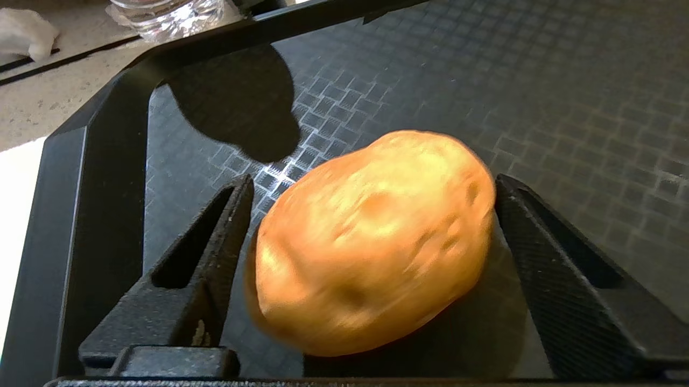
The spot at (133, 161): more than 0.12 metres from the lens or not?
yep
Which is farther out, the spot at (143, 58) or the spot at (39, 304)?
spot at (143, 58)
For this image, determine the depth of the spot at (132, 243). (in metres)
0.173
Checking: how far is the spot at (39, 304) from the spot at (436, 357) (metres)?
0.160
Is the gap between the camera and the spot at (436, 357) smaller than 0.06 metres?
nope
